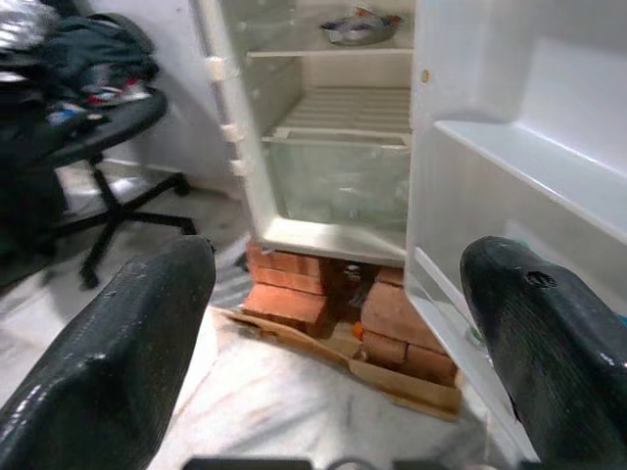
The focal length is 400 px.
The distance between the lens and the point at (274, 159) is 920 mm.
The distance between the lens and the metal bowl at (358, 25) is 715 mm.
The distance between the lens and the point at (308, 424) is 854 mm.
The distance between the lens and the point at (380, 277) is 898 mm.
The distance between the lens and the point at (389, 444) is 814 mm.
